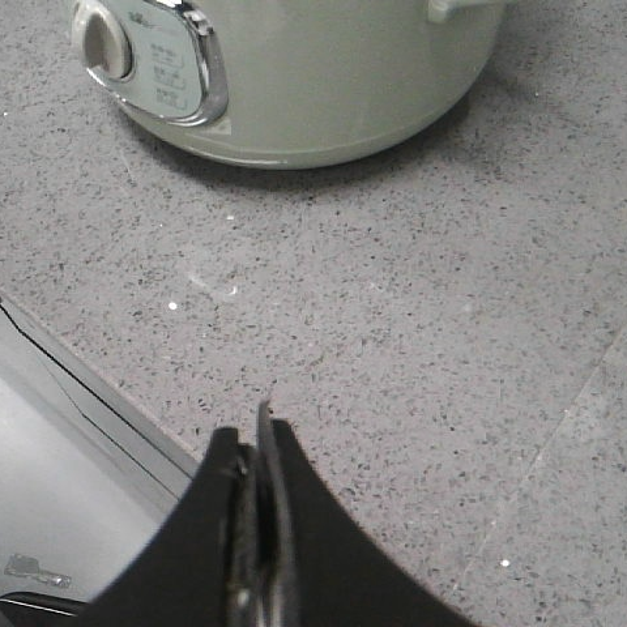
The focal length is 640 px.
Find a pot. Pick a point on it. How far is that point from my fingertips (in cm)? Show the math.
Where the fingertips would meet: pixel (257, 474), depth ~ 11.7 cm
Pot: pixel (325, 80), depth ~ 29.5 cm
Forward = object depth - fingertip depth = 29.5 - 11.7 = 17.8 cm
Right of the fingertips ~ 3.6 cm
Down from the fingertips ~ -13.1 cm
Distance = sqrt(forward**2 + right**2 + down**2) = sqrt(17.8**2 + 3.6**2 + (-13.1)**2) = 22.4 cm
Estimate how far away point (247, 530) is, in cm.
9.1
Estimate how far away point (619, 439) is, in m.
0.28
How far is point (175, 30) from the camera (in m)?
0.28
